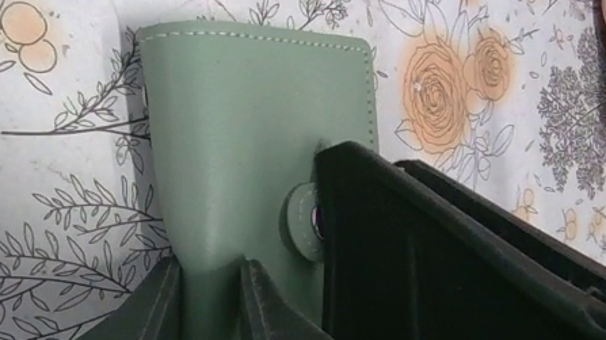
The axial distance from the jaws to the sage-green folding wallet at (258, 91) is 3.3 centimeters.
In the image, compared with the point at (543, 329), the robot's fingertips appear higher.
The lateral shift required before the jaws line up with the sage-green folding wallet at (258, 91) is 1.2 centimeters to the right.
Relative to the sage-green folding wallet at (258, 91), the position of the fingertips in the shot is lower.
